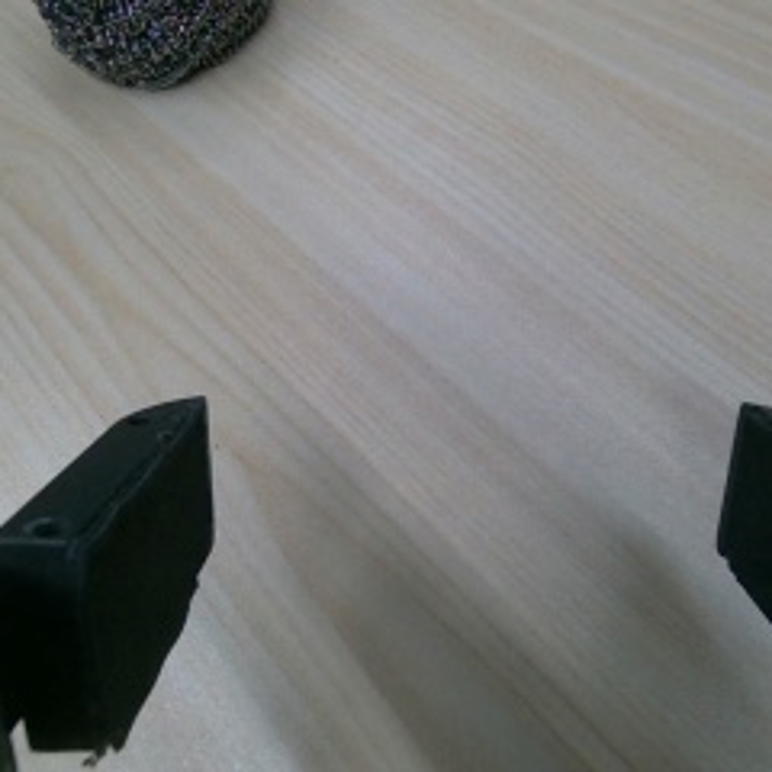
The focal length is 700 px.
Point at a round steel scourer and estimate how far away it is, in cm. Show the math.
Location: (139, 40)
Edges: (56, 45), (239, 45)
Size in pixels = 239 − 56 = 183 px
Real size ≈ 4.4 cm
Depth = focal length × real size / size in pixels = 700 × 4.4 / 183 = 16.8 cm
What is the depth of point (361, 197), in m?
0.16
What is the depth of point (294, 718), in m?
0.12
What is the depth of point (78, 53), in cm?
17.1
